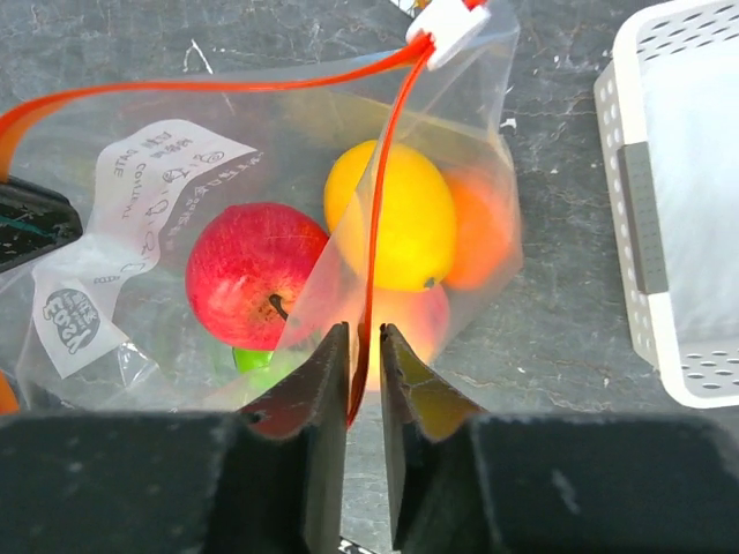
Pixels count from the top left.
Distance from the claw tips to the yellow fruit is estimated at 99mm.
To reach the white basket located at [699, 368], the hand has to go right.
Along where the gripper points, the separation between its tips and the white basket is 45mm.
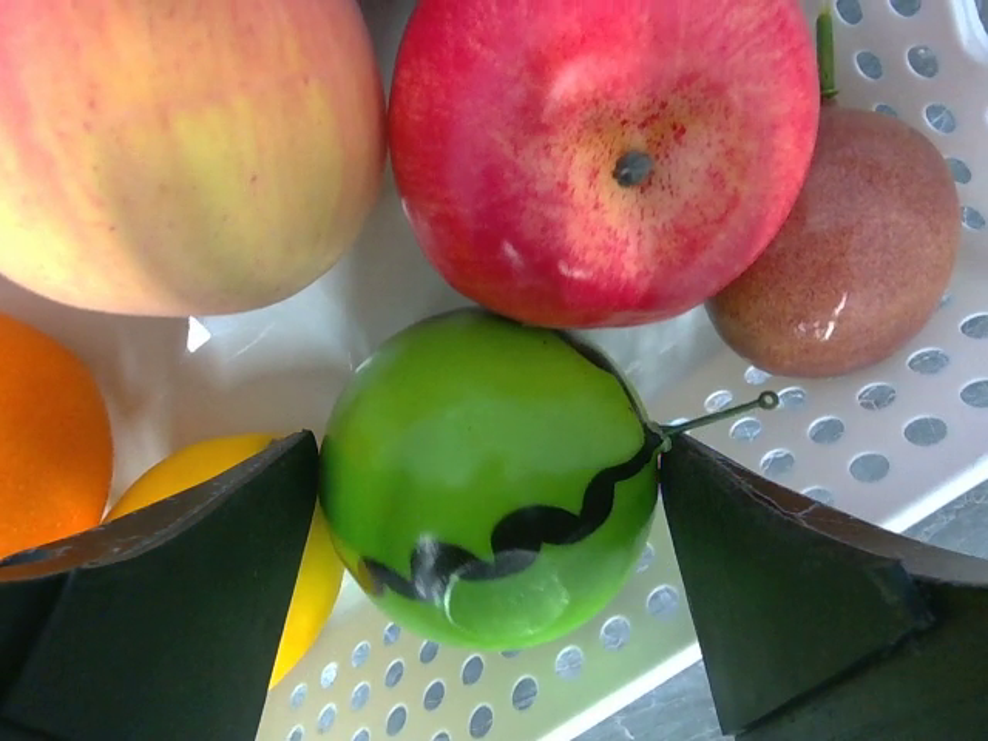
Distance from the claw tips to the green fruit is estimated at 33mm.
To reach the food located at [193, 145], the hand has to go left.
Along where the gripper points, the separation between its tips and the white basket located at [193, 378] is 30mm.
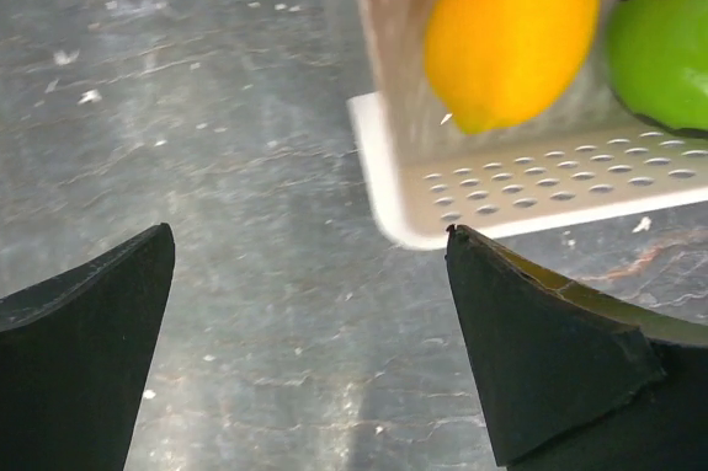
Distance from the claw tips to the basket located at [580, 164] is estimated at 139mm.
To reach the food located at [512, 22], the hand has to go right.
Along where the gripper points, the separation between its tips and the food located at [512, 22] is 76mm.
